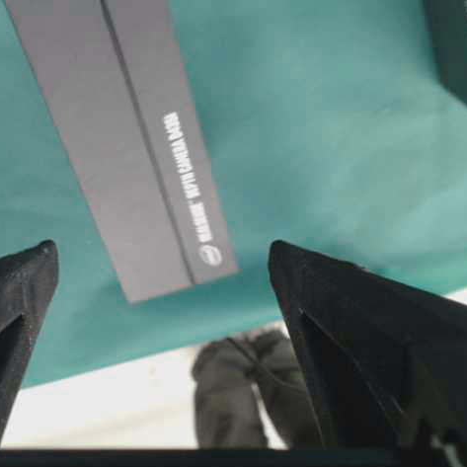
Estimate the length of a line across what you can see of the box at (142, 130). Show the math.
Physical size ≈ 4.9 cm
Edges: (68, 152), (195, 115)
Size in the image = √((195 − 68)² + (152 − 115)²) = 132 px
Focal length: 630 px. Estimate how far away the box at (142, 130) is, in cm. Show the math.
Depth = focal length × physical size ÷ size in the image = 630 × 4.9 ÷ 132 = 23.4 cm
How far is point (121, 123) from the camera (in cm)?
22.6
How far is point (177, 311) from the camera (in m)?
0.38
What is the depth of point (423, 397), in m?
0.09
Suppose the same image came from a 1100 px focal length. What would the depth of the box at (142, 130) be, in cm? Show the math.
Depth = focal length × physical size ÷ size in the image = 1100 × 4.9 ÷ 132 = 40.8 cm
